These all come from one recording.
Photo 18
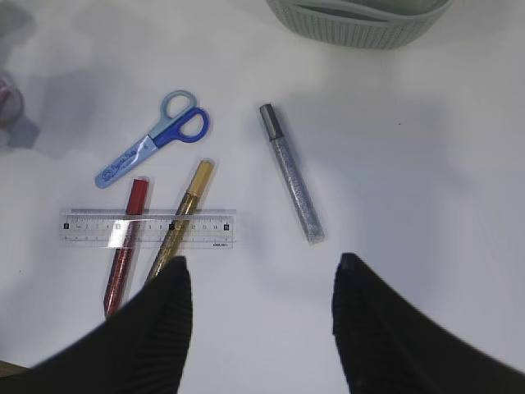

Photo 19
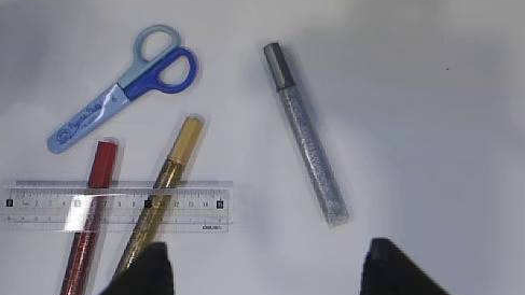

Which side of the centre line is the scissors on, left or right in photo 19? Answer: left
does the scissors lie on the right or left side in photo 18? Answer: left
